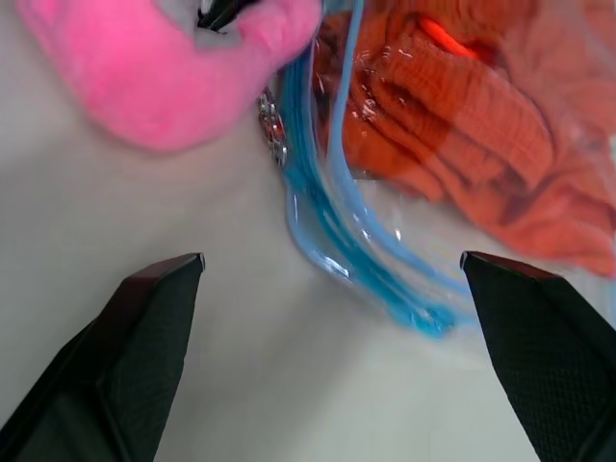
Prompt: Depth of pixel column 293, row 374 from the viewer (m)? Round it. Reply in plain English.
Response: Measured from the camera, pixel column 293, row 374 is 0.13 meters away.

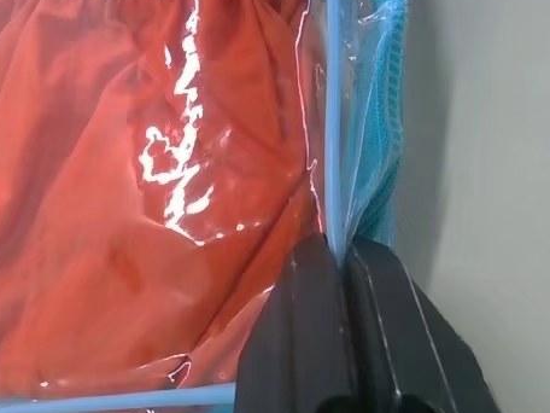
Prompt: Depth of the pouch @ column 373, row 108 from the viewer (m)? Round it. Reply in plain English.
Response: Measured from the camera, the pouch @ column 373, row 108 is 0.09 meters away.

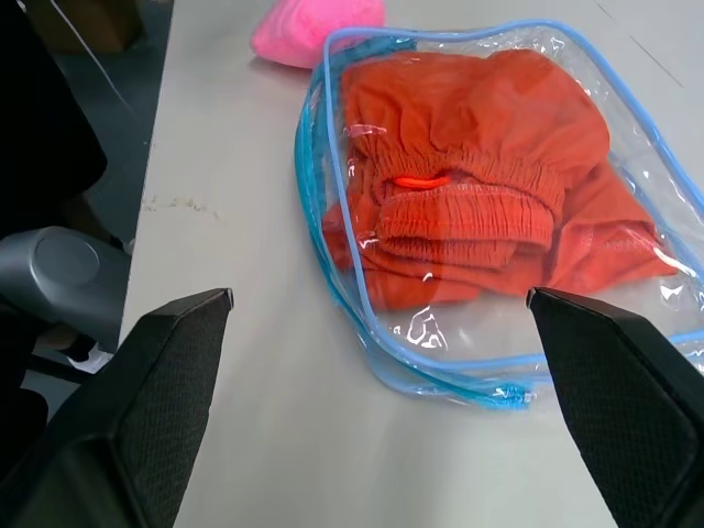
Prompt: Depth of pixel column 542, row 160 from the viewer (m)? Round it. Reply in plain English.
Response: Measured from the camera, pixel column 542, row 160 is 0.24 meters away.

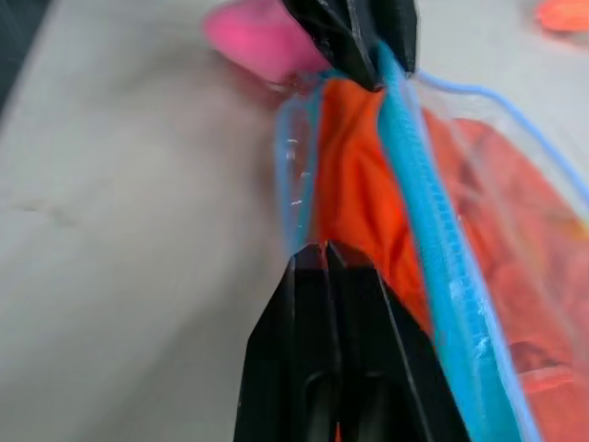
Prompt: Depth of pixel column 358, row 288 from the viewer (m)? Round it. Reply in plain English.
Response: Measured from the camera, pixel column 358, row 288 is 0.07 meters away.

